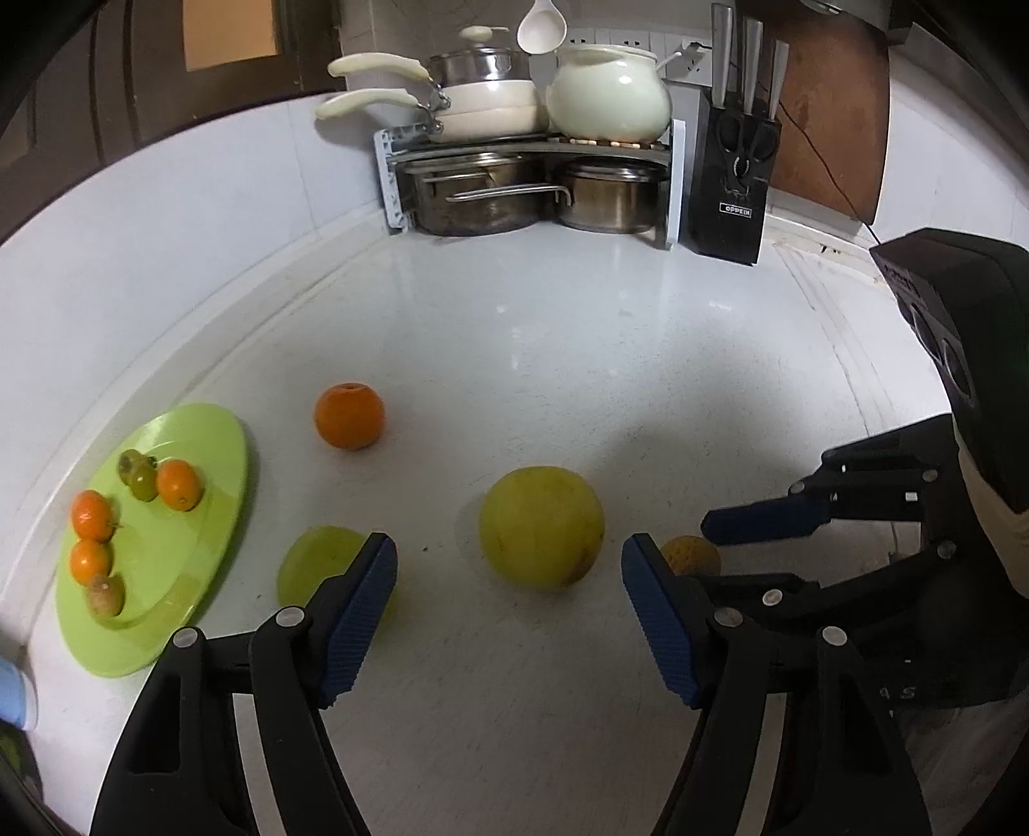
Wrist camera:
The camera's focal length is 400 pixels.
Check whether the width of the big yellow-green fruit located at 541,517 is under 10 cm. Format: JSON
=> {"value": true}
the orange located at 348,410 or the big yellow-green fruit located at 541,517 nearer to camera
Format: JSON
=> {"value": "big yellow-green fruit"}
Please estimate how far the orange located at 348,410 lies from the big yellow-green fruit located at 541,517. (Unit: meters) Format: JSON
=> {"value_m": 0.129}
